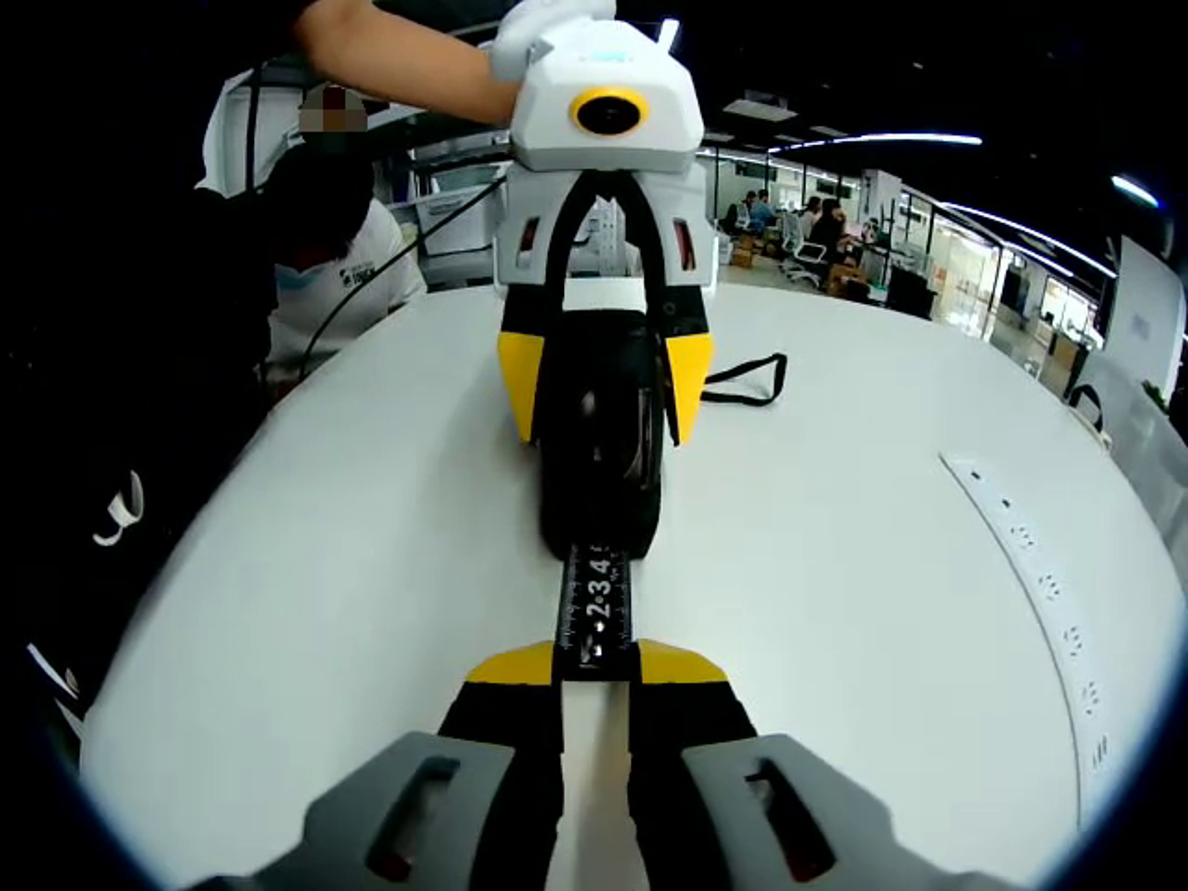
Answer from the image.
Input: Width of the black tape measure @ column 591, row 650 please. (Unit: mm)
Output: ~23mm
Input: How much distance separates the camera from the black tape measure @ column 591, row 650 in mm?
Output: ~113mm
